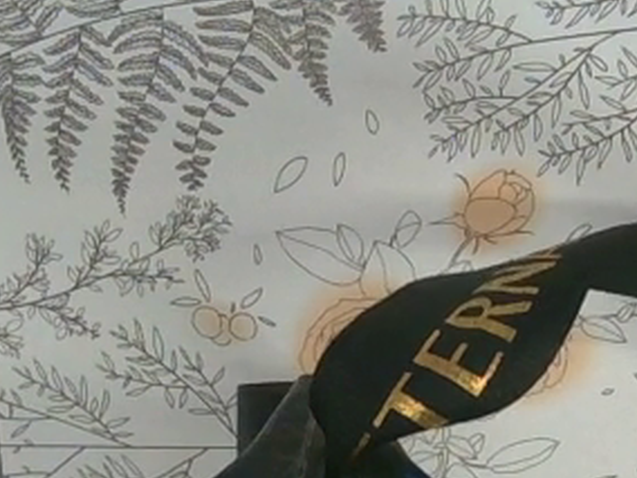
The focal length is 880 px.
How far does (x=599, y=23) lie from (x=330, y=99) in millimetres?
70

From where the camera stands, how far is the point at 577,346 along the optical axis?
231 mm

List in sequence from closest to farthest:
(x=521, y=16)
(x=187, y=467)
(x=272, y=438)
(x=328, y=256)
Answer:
(x=272, y=438) < (x=521, y=16) < (x=328, y=256) < (x=187, y=467)

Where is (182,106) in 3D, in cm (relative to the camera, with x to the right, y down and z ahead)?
(-3.7, -3.6, 24.4)

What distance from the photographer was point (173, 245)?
0.827 feet

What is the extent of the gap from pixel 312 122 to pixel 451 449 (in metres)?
0.099

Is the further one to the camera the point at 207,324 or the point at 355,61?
the point at 207,324

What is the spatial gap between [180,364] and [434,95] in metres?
0.106

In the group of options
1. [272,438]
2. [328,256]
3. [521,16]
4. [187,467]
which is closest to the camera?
[272,438]

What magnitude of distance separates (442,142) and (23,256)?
0.420 feet

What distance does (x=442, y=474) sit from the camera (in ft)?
0.808

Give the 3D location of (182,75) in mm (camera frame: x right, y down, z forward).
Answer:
(-37, -44, 242)

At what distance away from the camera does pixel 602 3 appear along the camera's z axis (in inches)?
8.50

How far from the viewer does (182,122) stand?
0.245 m

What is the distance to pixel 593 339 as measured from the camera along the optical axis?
0.230 meters

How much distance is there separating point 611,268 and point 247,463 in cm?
15.0

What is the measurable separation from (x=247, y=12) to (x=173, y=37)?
0.071 ft

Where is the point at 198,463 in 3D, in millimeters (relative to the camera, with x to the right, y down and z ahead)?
(-36, 68, 263)

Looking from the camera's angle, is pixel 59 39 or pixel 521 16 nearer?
pixel 521 16

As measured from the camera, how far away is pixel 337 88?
23.4cm

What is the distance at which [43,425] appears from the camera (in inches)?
10.73

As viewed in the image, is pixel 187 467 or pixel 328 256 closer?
pixel 328 256

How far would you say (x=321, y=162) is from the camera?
0.238 m
